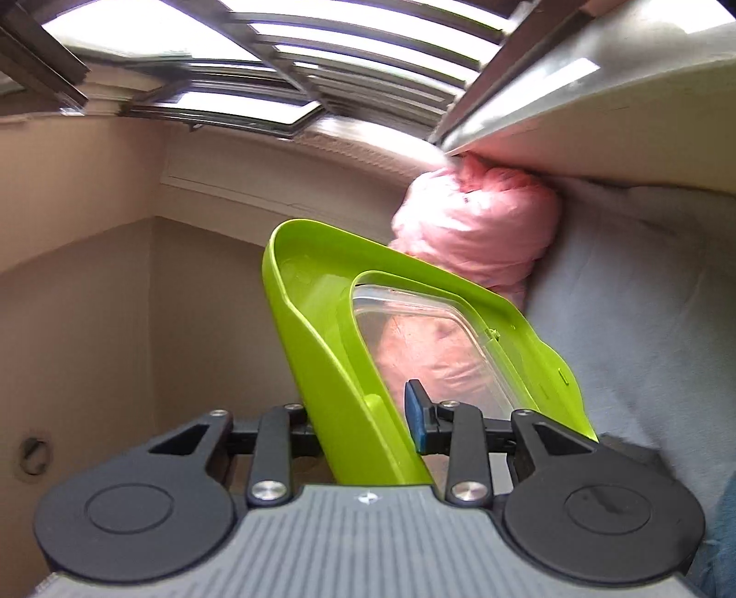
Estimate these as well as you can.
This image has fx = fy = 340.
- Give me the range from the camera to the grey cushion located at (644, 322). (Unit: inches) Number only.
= 17.0
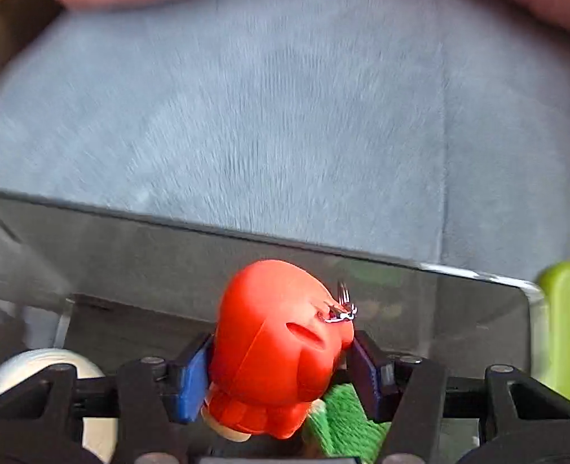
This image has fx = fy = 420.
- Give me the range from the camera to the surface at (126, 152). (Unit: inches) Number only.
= 13.7
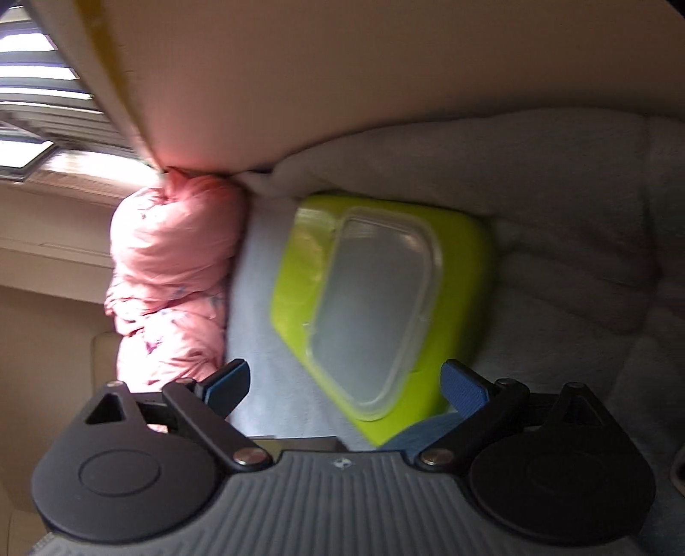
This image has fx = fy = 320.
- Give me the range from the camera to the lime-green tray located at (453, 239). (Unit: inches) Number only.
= 9.2
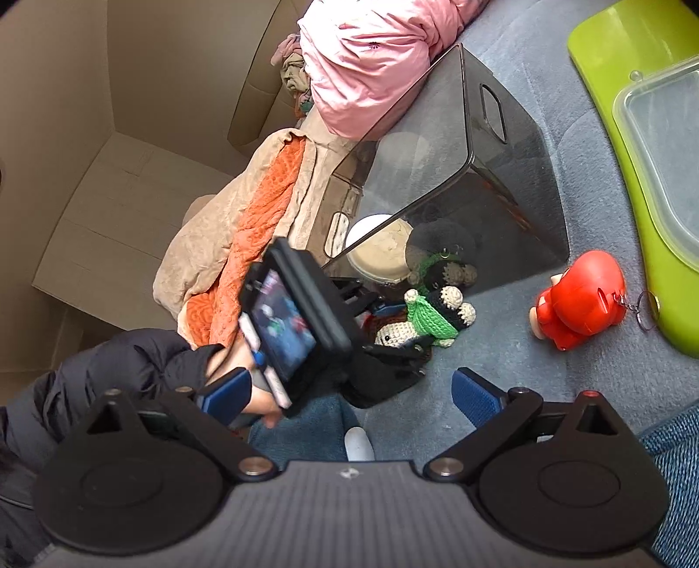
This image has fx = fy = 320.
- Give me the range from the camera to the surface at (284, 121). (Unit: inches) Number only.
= 91.2
